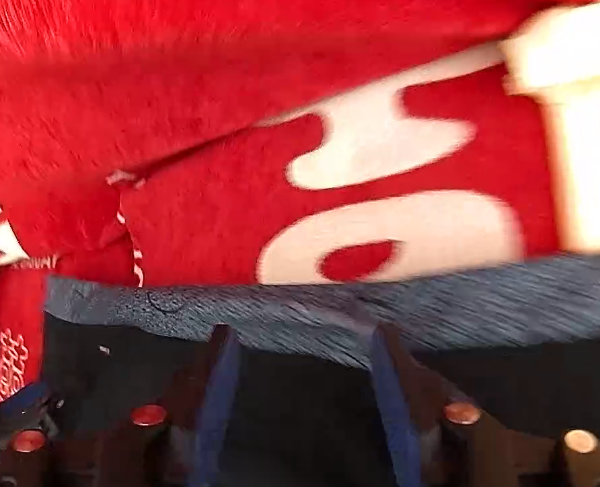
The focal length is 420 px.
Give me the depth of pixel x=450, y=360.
14.4 centimetres.
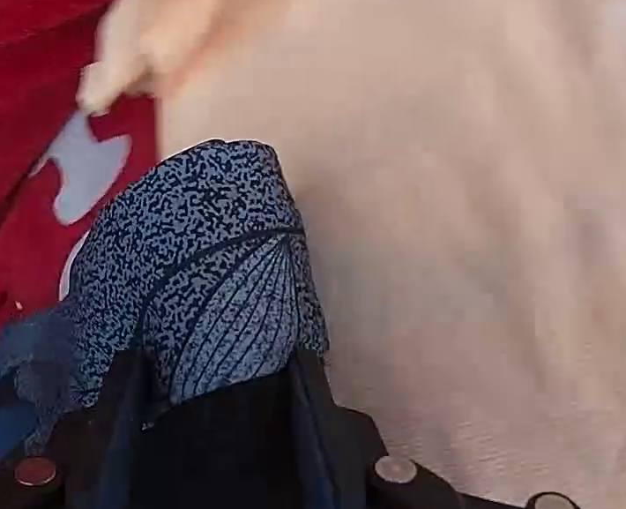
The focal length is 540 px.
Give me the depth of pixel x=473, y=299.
12.9 centimetres.
